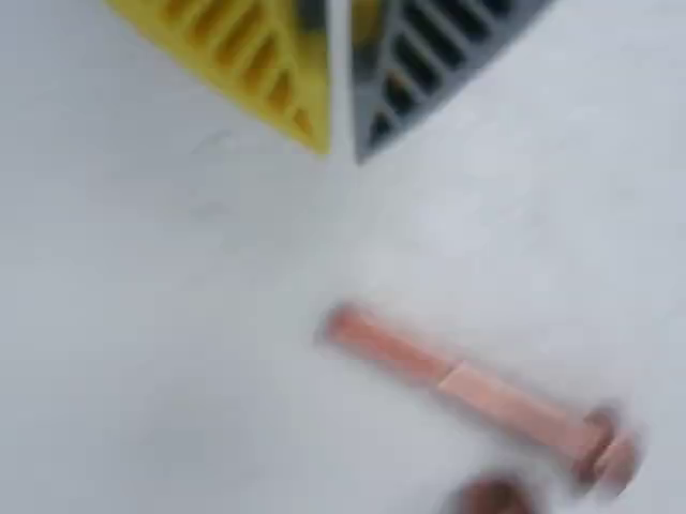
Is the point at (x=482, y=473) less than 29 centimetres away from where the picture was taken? yep
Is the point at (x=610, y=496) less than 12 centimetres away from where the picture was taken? nope
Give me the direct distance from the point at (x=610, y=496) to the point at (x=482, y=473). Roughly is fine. about 5 centimetres
